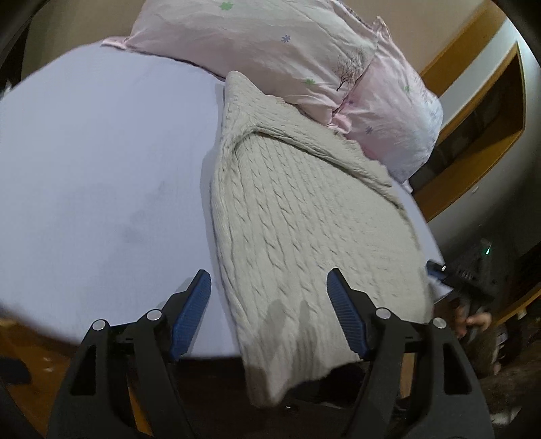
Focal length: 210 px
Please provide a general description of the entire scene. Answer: A pale cloth with a folded-over section lies along a light-coloured bed, and its end hangs over the bed's edge. Pale pillows with a floral pattern rest at the far end. Black gripper fingers are visible at the bottom of the view, and another dark mechanical device appears at the right.
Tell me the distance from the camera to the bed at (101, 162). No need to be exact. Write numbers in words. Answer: one hundred twelve millimetres
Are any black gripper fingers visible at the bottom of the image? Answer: Yes, they are.
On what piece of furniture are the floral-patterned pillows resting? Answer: On the bed.
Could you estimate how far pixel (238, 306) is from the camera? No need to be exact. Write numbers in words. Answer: one hundred thirteen millimetres
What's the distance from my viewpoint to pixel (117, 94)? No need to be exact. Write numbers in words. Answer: one hundred fifty-six millimetres
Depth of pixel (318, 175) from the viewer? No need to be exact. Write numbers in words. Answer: two hundred seventy-one millimetres
